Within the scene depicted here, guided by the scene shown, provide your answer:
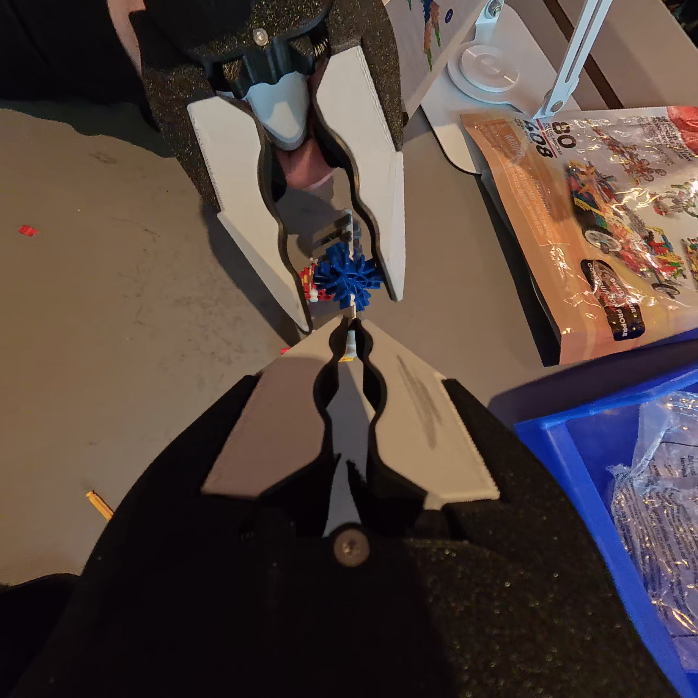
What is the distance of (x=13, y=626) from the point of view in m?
0.16

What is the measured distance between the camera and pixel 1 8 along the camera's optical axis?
20.1 cm

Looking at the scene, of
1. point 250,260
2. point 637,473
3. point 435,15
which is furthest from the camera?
point 435,15

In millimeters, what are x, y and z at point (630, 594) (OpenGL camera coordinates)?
(141, -123, -150)

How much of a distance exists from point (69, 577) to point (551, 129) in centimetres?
51.2

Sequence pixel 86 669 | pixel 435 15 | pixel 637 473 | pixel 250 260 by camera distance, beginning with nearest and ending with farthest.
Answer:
pixel 86 669 → pixel 250 260 → pixel 637 473 → pixel 435 15

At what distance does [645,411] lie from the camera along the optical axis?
0.18 metres

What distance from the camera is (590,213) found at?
27.1cm

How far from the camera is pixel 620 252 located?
0.859 ft

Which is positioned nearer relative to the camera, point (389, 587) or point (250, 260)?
point (389, 587)

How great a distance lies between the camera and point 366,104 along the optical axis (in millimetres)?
127

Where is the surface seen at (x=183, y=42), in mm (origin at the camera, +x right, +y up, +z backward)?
(-62, 115, -117)

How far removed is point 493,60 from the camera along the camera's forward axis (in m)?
0.31

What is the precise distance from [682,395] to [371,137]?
0.730 ft

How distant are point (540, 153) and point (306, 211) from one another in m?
0.22

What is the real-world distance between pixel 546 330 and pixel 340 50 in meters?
0.23

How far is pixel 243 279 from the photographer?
23.3 cm

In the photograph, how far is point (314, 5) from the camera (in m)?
0.12

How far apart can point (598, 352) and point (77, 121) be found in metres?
0.45

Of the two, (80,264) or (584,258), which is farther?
(584,258)

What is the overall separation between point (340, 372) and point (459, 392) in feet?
0.45

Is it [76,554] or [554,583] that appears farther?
[76,554]

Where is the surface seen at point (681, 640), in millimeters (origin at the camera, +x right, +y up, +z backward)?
(178, -156, -159)
